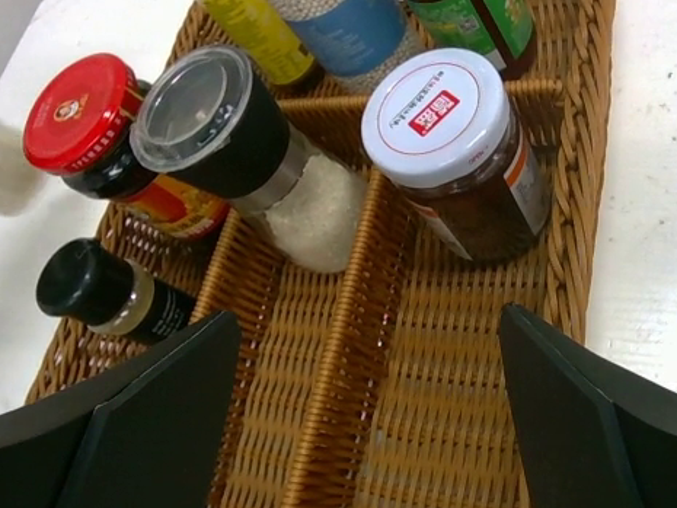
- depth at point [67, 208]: 51 cm
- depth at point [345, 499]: 27 cm
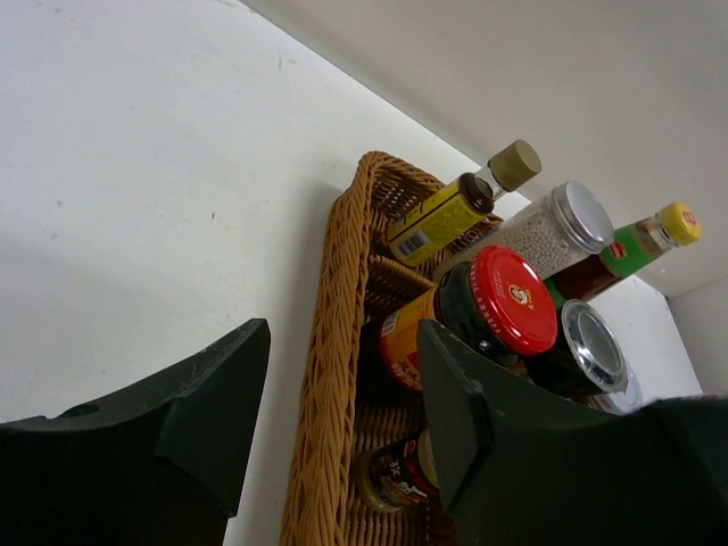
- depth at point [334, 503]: 22 cm
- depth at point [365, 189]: 35 cm
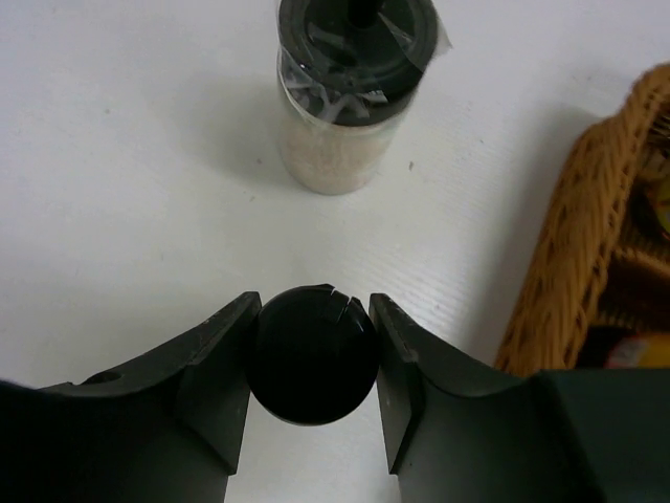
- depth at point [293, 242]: 25 cm
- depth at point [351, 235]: 25 cm
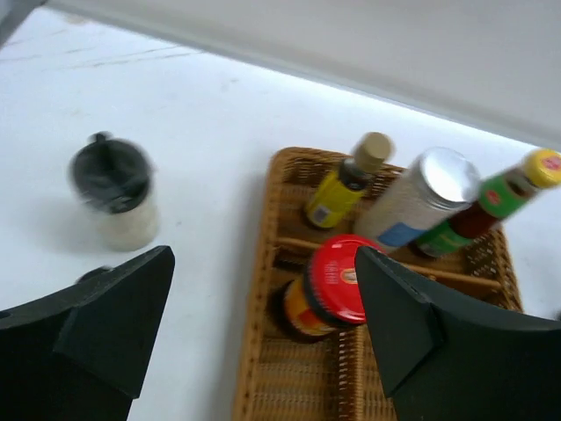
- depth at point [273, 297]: 36 cm
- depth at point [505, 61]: 52 cm
